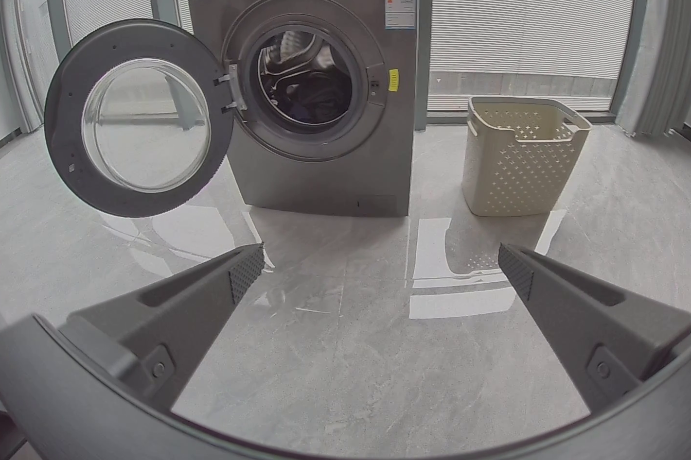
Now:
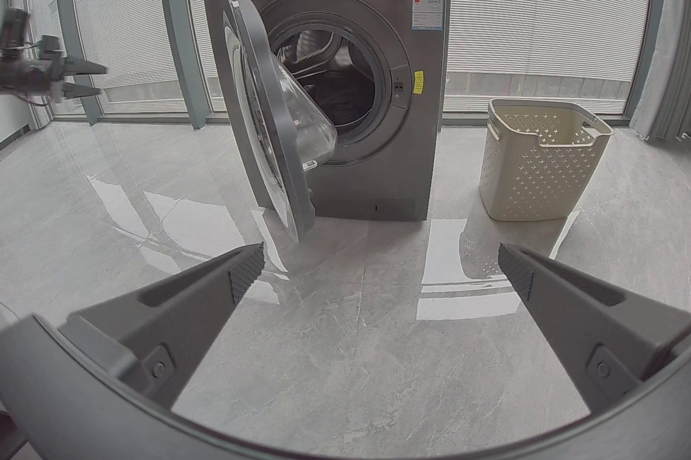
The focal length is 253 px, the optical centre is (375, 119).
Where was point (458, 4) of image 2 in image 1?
[446, 4]
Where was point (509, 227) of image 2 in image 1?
[490, 222]
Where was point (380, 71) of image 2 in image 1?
[356, 70]
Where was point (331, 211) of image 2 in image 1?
[314, 208]
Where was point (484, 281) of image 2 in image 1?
[467, 276]
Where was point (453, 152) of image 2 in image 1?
[437, 150]
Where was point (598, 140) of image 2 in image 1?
[577, 135]
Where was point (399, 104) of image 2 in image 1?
[376, 102]
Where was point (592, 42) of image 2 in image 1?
[576, 40]
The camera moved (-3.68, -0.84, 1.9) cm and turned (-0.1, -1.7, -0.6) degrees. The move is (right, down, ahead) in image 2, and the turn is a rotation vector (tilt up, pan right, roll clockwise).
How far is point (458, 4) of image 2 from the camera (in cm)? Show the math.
Same point in image 1: (446, 4)
Lens distortion: too large to triangulate
Estimated depth ≈ 112.9 cm
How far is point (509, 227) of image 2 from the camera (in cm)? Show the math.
Same point in image 1: (490, 222)
Lens distortion: too large to triangulate
Estimated depth ≈ 74.3 cm
